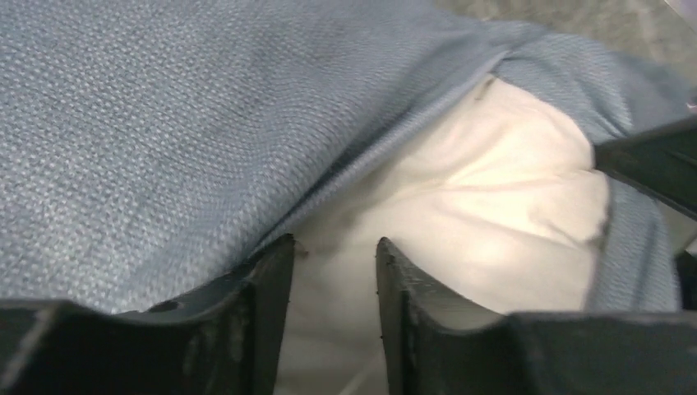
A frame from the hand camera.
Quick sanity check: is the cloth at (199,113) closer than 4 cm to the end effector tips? No.
